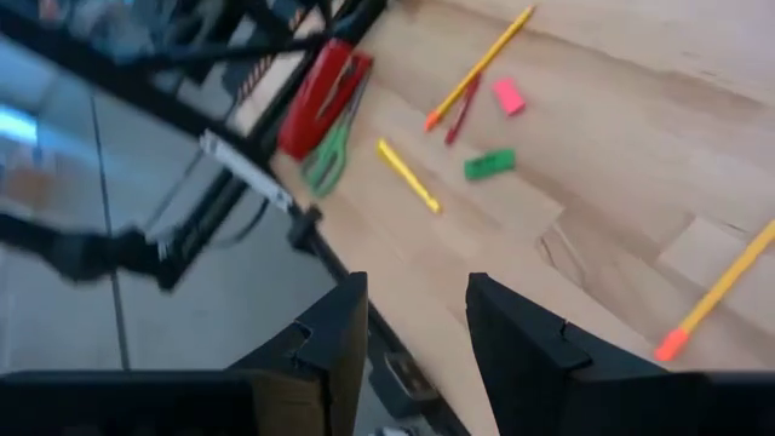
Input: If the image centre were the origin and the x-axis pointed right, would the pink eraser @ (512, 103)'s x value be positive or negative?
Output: Positive.
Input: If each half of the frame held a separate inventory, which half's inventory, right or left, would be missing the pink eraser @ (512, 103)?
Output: Left.
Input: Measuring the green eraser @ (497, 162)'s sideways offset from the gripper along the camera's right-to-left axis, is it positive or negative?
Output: Negative.
